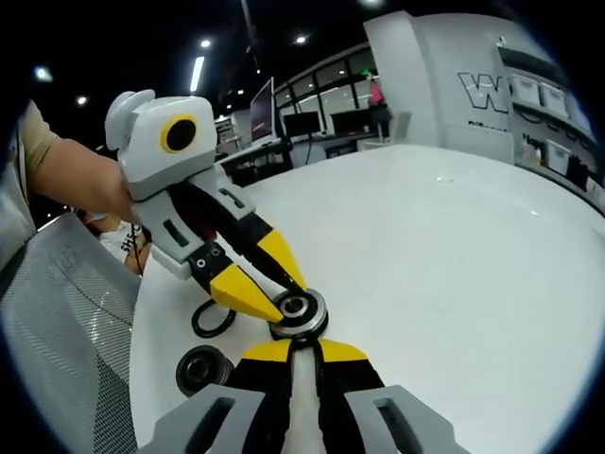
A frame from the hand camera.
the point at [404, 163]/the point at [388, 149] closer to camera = point at [404, 163]
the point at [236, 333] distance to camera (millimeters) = 140
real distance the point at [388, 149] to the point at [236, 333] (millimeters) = 905
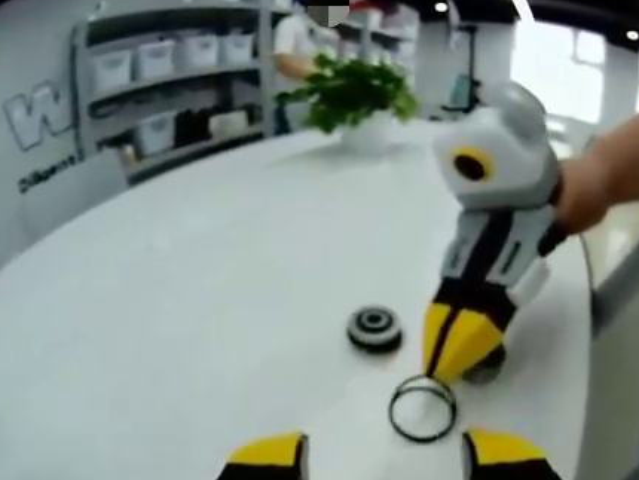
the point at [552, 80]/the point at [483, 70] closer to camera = point at [552, 80]
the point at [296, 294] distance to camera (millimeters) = 314
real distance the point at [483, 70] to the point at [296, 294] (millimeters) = 5533
